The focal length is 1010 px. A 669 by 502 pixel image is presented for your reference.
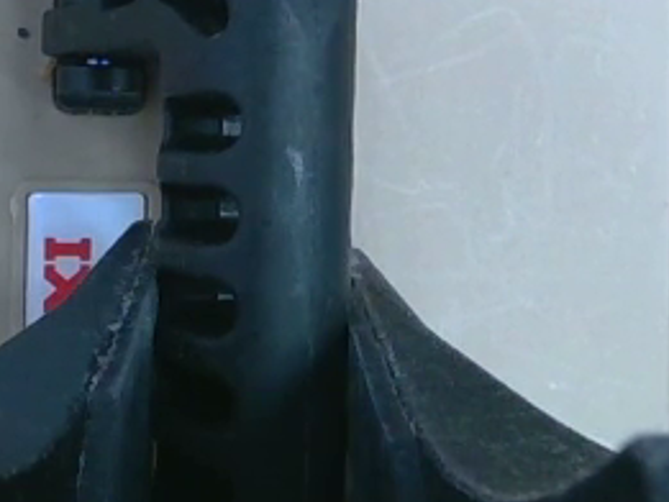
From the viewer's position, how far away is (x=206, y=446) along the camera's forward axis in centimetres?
10.6

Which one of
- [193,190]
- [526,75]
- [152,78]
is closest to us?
[193,190]

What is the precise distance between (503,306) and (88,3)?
0.080m

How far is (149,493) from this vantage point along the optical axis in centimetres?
11.5

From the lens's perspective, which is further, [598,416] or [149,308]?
[598,416]

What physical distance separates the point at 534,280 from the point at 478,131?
26 millimetres

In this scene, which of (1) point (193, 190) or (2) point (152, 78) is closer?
(1) point (193, 190)

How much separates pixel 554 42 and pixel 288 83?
0.069 metres

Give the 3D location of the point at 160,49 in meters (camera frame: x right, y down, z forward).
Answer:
(-0.020, -0.023, 0.112)

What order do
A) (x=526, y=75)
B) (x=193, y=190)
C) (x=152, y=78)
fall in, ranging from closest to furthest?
(x=193, y=190) → (x=152, y=78) → (x=526, y=75)

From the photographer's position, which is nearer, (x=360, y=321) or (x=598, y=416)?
(x=360, y=321)

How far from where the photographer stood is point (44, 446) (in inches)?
2.77

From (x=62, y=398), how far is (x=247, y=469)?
0.026 m

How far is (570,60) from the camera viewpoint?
0.159 metres

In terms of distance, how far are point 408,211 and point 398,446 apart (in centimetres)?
8.1

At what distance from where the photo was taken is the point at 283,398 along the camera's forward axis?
105 millimetres

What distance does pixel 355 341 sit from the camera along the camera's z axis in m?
0.106

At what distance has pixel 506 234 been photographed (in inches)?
6.34

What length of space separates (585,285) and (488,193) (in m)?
0.023

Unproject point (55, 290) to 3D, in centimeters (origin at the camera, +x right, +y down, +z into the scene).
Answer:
(-4.1, 0.6, 14.6)

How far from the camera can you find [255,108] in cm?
10.3

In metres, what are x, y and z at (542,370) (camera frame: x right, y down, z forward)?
(0.033, 0.019, 0.166)

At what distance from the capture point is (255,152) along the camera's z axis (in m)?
0.104
